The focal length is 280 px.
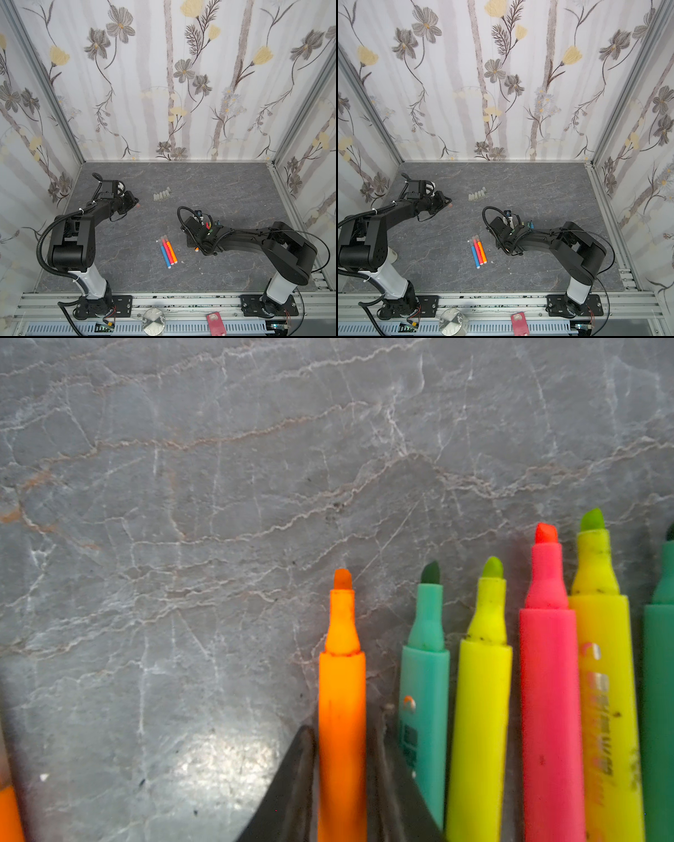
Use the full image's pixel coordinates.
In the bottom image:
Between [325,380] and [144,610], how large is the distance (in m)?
0.105

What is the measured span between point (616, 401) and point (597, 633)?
3.16 inches

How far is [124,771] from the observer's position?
0.105 m

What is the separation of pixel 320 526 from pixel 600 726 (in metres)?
0.103

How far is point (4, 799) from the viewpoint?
0.102 meters

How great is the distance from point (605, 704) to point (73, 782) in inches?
6.95

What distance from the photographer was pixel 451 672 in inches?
3.87

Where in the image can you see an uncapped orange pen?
(342, 670)

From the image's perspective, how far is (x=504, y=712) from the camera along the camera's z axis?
0.278ft

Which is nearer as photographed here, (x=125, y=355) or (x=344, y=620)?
(x=344, y=620)

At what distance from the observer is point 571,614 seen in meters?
0.083

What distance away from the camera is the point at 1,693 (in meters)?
0.110

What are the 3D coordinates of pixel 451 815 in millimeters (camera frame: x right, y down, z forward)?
(34, 63, 87)

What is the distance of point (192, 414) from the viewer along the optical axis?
109 mm

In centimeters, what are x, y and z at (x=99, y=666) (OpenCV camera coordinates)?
(-8.7, 2.6, 10.8)

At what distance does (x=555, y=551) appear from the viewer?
8.8 cm
